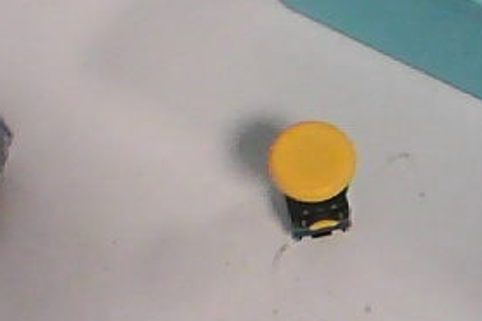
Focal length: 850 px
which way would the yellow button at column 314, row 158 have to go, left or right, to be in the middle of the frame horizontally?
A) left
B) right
A
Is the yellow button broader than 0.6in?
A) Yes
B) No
A
